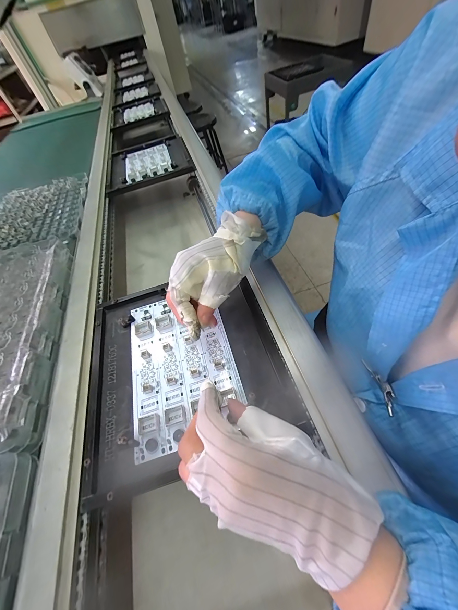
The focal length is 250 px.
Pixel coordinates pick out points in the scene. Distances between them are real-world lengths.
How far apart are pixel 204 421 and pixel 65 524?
7.22 inches

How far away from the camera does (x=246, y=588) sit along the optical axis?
10.09 inches

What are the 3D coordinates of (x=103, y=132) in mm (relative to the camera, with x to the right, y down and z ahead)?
(-493, -678, 965)

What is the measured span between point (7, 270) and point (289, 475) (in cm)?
49.9

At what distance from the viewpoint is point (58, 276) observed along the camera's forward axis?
402 mm

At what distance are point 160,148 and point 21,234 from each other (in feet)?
1.485

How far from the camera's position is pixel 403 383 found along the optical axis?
0.239 m

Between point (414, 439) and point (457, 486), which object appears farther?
point (414, 439)

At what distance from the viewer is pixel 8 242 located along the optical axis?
0.504 meters

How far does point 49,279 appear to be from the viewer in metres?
0.385

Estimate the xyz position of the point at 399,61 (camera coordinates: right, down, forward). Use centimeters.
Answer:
(14.9, -21.3, 21.5)

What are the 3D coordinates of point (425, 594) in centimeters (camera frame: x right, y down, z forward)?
(9.8, 14.4, 12.2)

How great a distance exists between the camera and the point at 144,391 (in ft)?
0.983

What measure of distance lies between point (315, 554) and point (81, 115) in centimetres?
165.4

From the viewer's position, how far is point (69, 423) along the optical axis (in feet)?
0.924

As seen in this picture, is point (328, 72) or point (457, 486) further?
point (328, 72)

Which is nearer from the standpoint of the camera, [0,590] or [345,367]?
[0,590]

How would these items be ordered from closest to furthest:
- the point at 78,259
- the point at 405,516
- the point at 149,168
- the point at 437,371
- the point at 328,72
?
1. the point at 405,516
2. the point at 437,371
3. the point at 78,259
4. the point at 149,168
5. the point at 328,72

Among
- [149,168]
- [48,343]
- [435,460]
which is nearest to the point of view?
[435,460]

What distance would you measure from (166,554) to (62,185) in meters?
0.785

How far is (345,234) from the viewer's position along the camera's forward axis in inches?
11.16

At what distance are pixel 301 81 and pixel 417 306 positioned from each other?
6.482 feet

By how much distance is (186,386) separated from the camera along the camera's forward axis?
29.5 centimetres
